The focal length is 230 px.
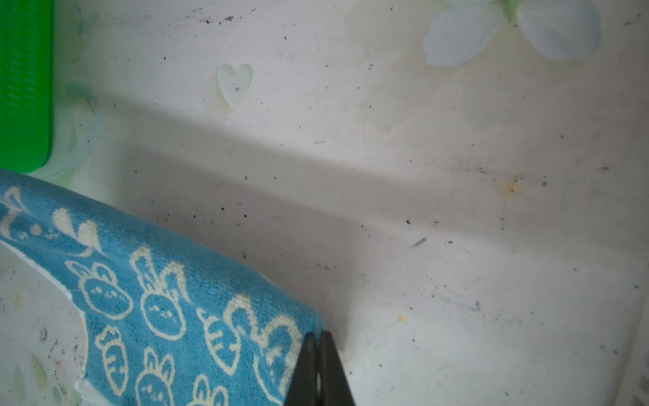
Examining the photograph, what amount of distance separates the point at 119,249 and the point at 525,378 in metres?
0.250

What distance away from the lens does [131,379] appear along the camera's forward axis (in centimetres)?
22.3

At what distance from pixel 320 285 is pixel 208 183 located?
124 mm

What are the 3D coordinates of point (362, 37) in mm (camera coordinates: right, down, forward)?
(30, -113, 155)

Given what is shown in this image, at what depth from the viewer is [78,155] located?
240mm

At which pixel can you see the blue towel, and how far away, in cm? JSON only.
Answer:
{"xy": [157, 308], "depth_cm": 20.3}

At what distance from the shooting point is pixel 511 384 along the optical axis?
0.457 ft

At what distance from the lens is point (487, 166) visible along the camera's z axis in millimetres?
138

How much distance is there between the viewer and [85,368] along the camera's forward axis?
0.784 ft

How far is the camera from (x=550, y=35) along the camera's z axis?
0.127 meters

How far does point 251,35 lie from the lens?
0.584 feet

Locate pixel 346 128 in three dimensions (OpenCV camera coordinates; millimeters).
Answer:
(20, -57, 160)

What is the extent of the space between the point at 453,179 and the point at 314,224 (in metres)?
0.096

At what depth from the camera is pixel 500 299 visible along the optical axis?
0.139 m

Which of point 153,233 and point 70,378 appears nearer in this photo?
point 153,233

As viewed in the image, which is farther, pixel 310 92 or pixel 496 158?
pixel 310 92

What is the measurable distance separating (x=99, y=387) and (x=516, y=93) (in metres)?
0.427

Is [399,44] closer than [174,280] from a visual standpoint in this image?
No
